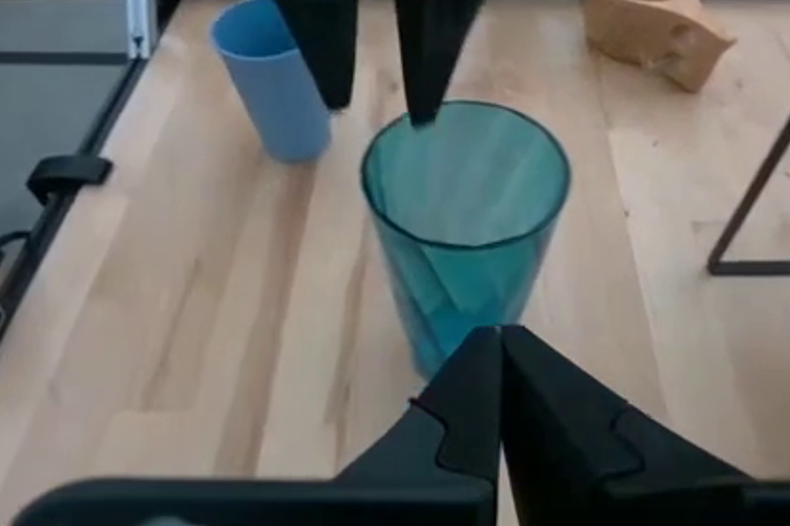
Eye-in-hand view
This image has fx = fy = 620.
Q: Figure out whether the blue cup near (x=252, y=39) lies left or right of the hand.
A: Left.
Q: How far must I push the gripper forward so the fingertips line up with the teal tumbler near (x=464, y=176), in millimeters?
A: ~209 mm.
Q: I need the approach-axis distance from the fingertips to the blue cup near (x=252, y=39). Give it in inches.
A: ~15 in.
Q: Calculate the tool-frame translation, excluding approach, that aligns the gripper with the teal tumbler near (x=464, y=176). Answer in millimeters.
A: Right 3 mm, down 22 mm.
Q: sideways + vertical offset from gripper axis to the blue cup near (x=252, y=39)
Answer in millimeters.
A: Left 147 mm, up 38 mm.
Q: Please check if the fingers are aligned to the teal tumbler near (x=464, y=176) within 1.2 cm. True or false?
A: False.
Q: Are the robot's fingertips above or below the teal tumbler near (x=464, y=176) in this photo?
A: Below.
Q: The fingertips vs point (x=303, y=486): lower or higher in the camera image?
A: Higher.
